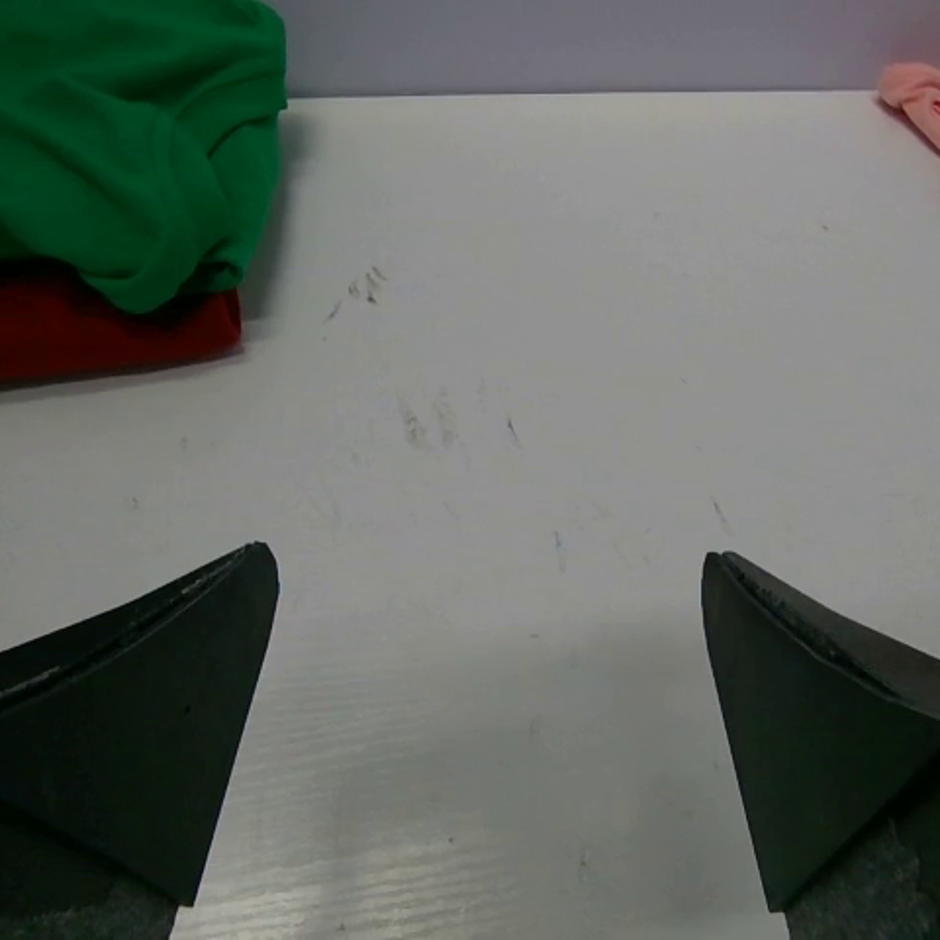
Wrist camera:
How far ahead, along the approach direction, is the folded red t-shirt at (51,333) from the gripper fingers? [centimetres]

13.9 cm

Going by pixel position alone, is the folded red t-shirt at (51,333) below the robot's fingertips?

no

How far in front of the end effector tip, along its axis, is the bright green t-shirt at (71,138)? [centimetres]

19.7 cm

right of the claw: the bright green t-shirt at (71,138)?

no

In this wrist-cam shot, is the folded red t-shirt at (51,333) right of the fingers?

no

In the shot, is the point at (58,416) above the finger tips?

yes

